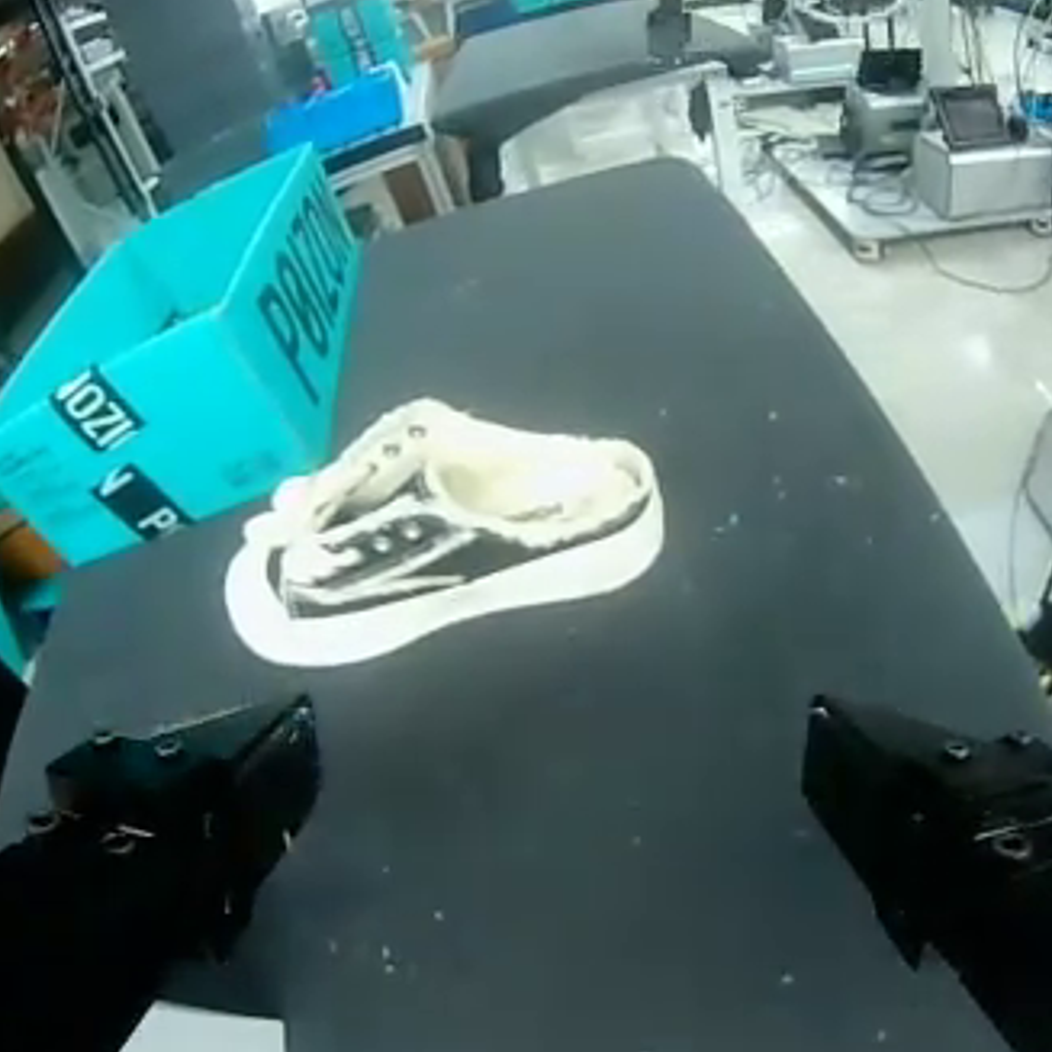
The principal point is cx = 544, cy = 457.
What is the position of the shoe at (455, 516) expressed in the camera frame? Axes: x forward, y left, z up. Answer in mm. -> [309, 52, -18]
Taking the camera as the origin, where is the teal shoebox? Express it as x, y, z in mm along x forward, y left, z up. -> [406, 268, 61]
